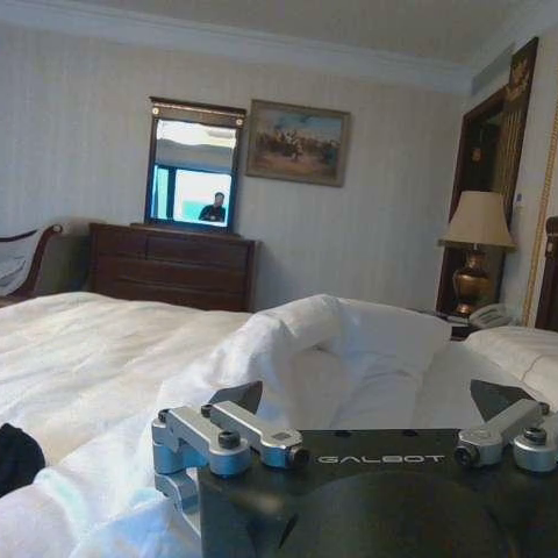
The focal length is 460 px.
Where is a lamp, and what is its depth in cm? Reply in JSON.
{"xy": [478, 221], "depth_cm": 242.3}
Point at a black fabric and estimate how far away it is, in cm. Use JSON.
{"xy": [6, 458], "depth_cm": 61.4}
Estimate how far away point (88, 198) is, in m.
3.51
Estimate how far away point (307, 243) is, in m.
3.71
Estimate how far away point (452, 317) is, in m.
2.52
